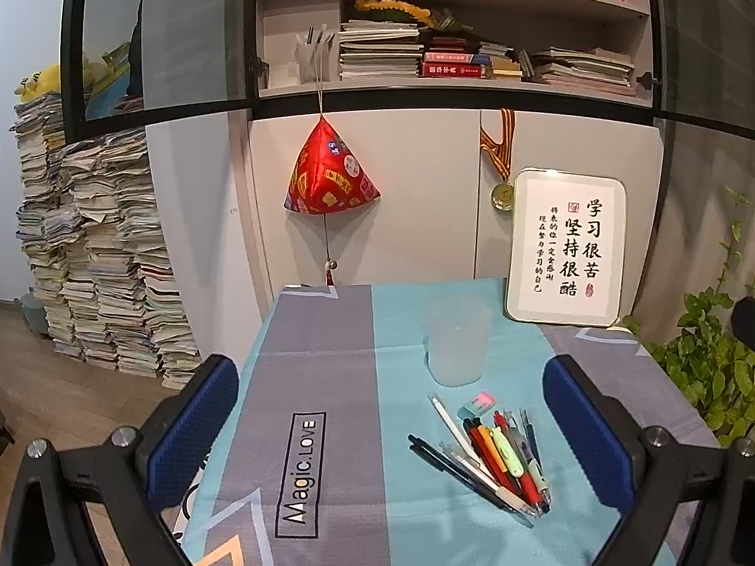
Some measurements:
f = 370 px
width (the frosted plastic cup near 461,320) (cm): 7.0
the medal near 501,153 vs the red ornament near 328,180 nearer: red ornament
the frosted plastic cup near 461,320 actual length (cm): 11.4
